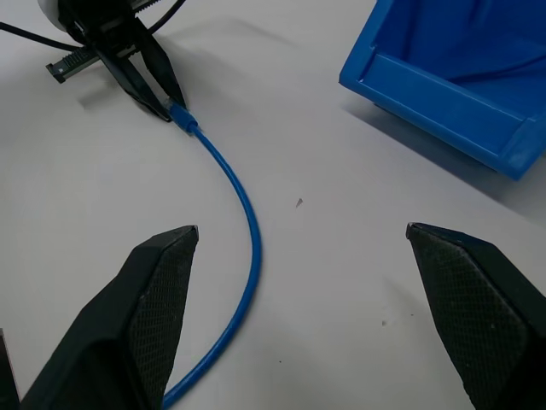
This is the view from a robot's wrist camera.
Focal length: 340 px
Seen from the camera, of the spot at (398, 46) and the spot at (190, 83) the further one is the spot at (190, 83).
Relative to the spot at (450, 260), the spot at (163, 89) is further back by 19.0cm.
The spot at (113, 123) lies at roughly 26.5cm from the camera.
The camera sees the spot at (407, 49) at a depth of 22.0cm.
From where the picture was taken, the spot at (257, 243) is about 18.6cm away.
